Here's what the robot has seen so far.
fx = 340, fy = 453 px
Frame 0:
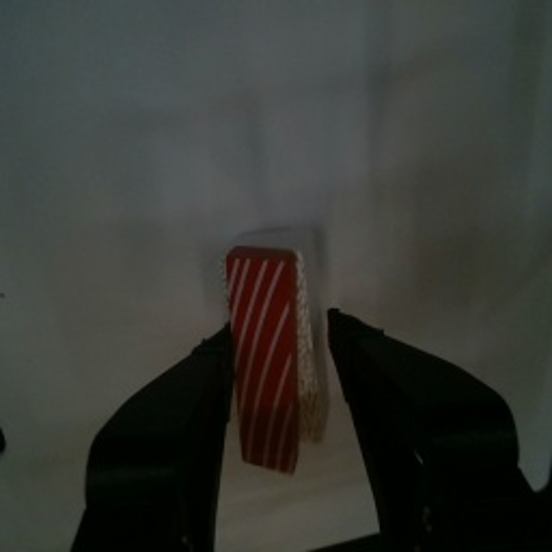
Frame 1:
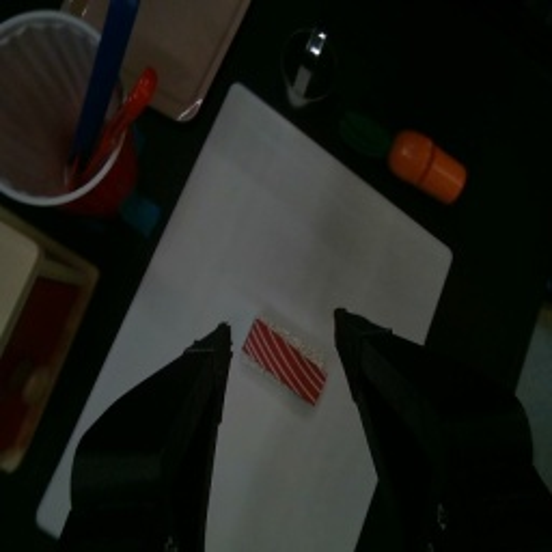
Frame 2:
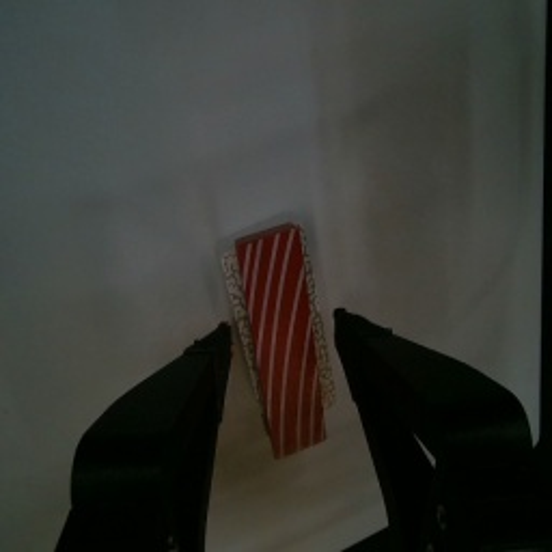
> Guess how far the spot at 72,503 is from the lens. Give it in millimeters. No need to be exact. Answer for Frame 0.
183 millimetres
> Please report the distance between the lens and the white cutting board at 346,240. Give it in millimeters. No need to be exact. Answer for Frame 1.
323 millimetres
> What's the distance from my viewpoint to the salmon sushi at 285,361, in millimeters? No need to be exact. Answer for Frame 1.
291 millimetres
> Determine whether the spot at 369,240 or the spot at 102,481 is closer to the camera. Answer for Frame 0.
the spot at 102,481
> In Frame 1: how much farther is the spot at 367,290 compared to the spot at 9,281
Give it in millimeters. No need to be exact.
128 millimetres
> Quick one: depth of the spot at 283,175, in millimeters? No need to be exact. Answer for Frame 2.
145 millimetres
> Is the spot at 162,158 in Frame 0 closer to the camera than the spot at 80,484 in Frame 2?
no
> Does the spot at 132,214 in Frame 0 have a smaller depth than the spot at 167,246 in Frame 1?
yes
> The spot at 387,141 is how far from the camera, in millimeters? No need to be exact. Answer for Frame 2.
149 millimetres
